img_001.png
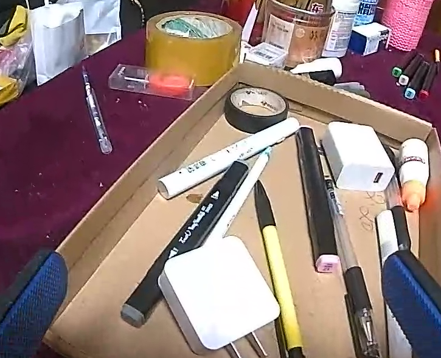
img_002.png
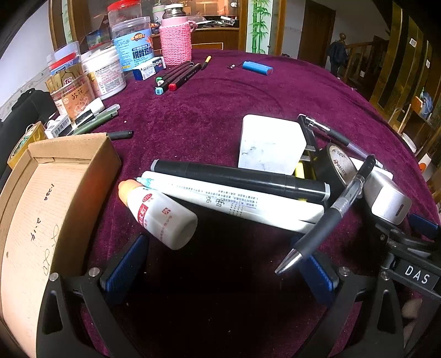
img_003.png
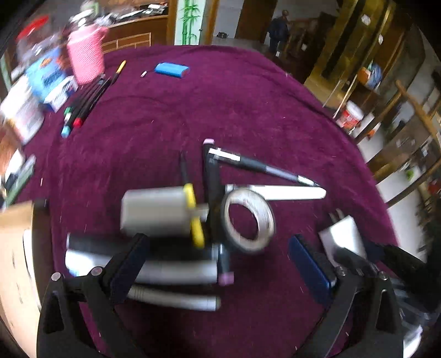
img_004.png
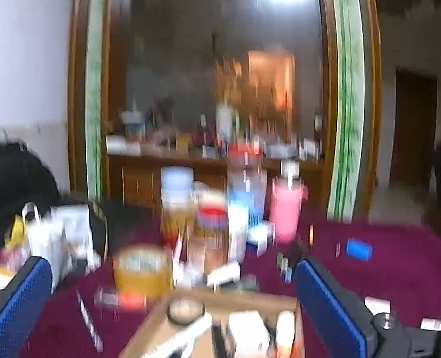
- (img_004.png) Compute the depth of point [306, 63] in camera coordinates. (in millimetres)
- 1470mm
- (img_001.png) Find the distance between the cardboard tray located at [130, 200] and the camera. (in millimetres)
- 234mm
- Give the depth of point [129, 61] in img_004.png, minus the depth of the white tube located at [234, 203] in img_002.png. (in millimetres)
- 1520mm
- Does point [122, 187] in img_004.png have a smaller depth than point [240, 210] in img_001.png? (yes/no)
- no
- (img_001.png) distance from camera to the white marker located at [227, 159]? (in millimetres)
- 281mm
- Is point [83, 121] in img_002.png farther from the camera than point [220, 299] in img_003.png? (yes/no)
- yes
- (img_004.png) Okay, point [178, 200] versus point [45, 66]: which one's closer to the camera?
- point [178, 200]
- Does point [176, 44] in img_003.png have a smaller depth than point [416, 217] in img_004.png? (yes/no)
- yes
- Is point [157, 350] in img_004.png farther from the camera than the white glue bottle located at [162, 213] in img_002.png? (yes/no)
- yes
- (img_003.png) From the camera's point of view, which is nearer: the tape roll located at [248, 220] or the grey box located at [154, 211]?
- the grey box
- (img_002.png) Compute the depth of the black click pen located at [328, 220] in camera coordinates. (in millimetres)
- 83mm
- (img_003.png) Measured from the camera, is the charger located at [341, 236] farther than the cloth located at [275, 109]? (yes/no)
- no
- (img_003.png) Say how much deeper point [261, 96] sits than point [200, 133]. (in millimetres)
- 77mm
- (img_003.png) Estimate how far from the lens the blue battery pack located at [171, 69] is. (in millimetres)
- 272mm
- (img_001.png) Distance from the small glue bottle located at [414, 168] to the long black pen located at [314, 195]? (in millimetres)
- 100mm
